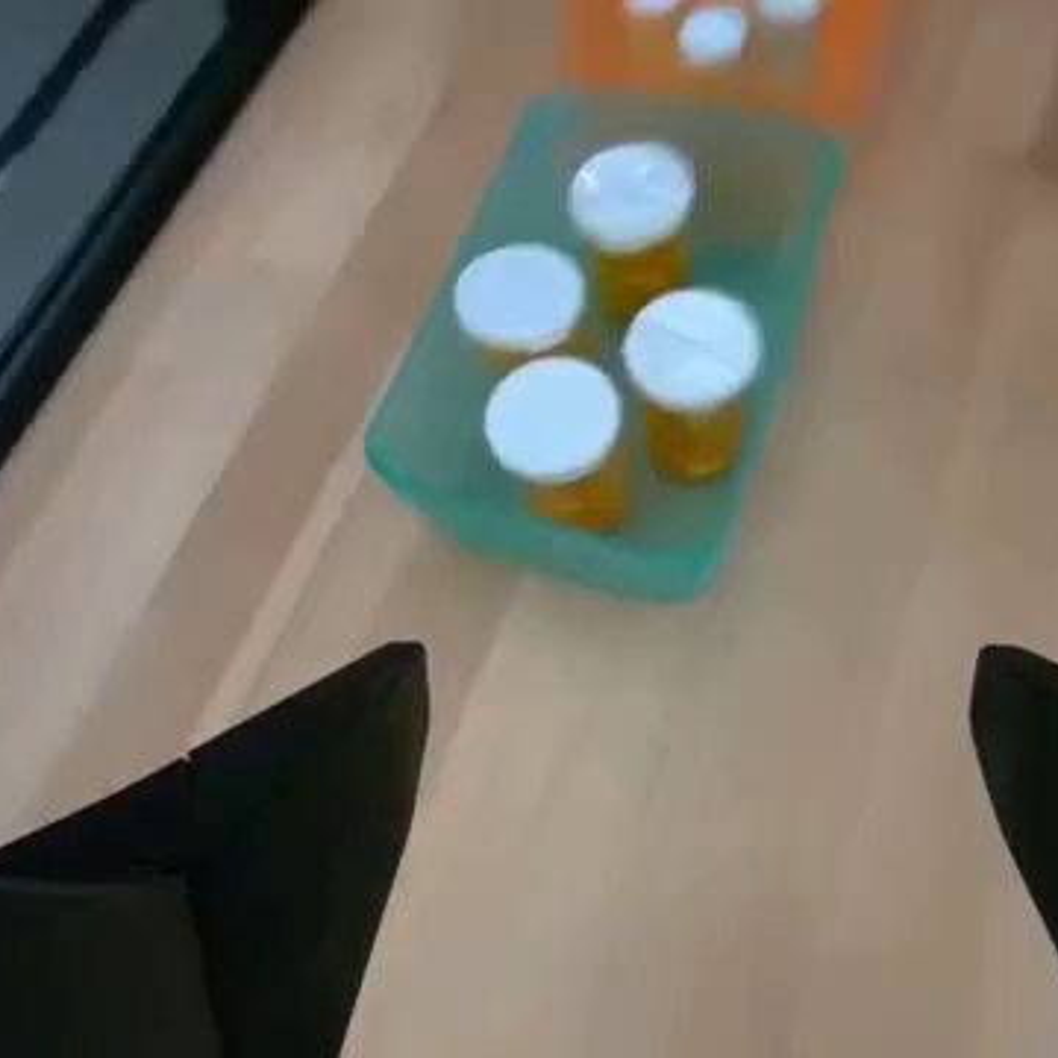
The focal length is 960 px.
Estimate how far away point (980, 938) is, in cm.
30.3
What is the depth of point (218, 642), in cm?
37.0
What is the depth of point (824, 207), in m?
0.35
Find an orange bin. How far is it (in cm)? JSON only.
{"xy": [615, 60], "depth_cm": 39.2}
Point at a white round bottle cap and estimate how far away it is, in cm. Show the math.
Pixel: (556, 409)
Edge pixels: (486, 420), (621, 420)
Apparent size = 621 − 486 = 135 px
True size ≈ 4.5 cm
Depth = focal length × true size / apparent size = 960 × 4.5 / 135 = 32.0 cm
